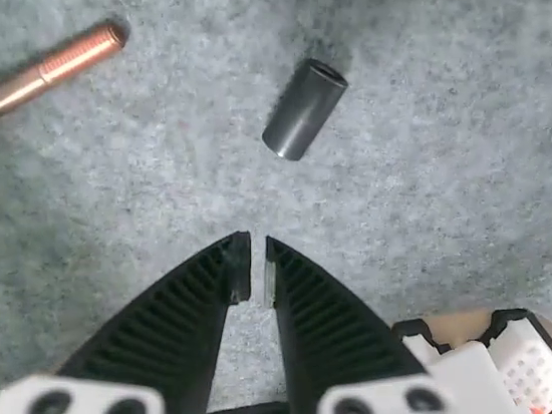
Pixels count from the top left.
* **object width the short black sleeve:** 1.8 centimeters
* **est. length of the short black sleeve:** 3.7 centimeters
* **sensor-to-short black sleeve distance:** 16.0 centimeters
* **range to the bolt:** 15.6 centimeters
